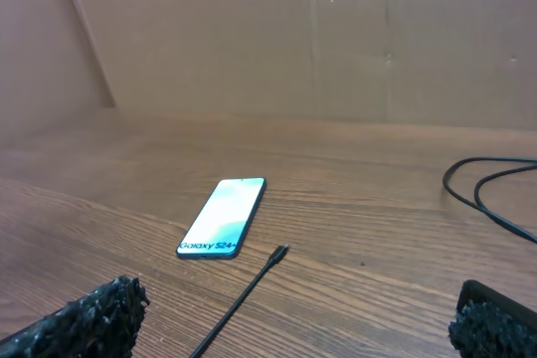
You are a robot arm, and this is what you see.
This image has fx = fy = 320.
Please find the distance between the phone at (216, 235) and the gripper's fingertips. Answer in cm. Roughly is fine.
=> It's 31 cm.
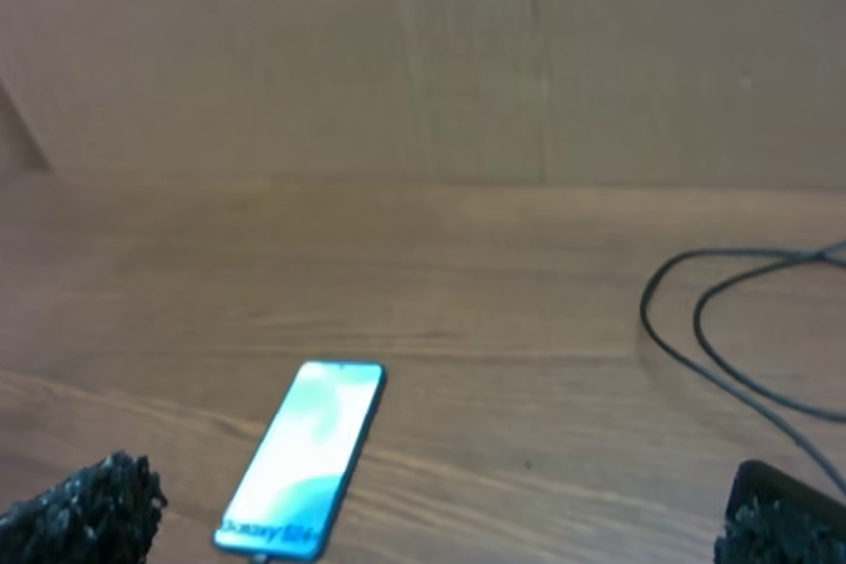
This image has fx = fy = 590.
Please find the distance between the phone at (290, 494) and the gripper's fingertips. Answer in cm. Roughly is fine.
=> It's 33 cm.
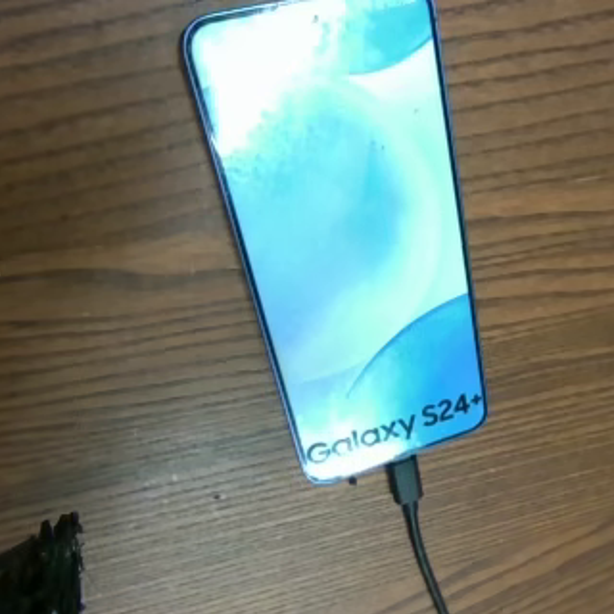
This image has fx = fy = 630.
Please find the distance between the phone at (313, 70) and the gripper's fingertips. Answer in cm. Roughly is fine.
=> It's 15 cm.
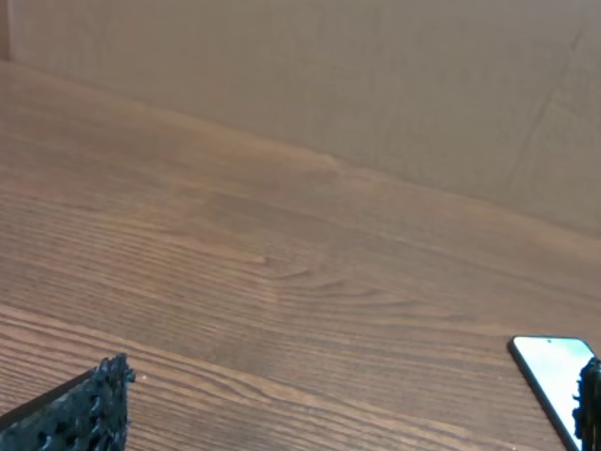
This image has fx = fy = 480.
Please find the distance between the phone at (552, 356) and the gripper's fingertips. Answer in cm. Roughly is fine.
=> It's 33 cm.
